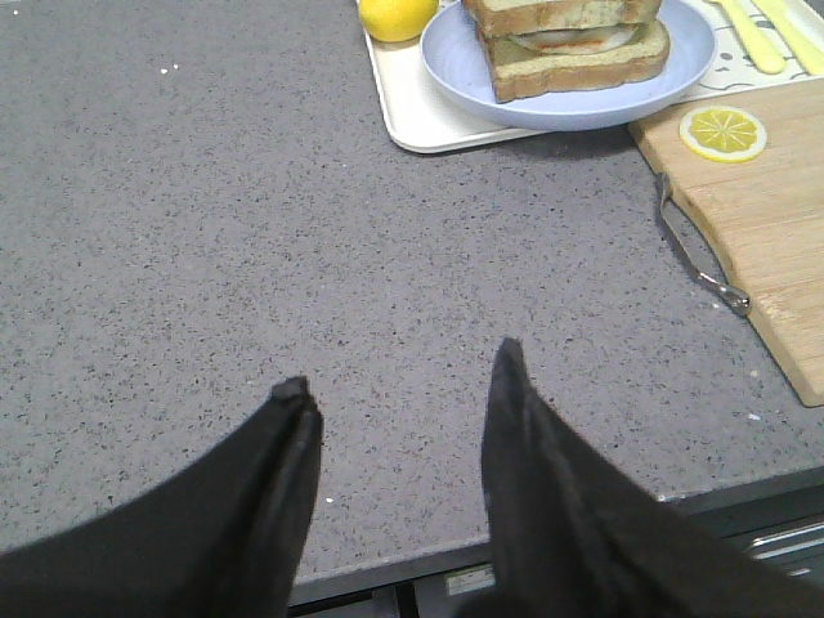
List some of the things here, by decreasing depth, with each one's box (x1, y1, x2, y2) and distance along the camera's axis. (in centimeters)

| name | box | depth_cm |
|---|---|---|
| blue plate | [421, 0, 716, 131] | 52.3 |
| yellow-green utensil | [708, 0, 785, 73] | 51.1 |
| white cutting board | [364, 0, 824, 153] | 50.5 |
| sandwich | [462, 0, 670, 103] | 48.8 |
| lemon slice | [680, 106, 767, 162] | 44.3 |
| wooden cutting board | [630, 79, 824, 407] | 39.6 |
| metal utensil handle | [657, 173, 751, 317] | 36.7 |

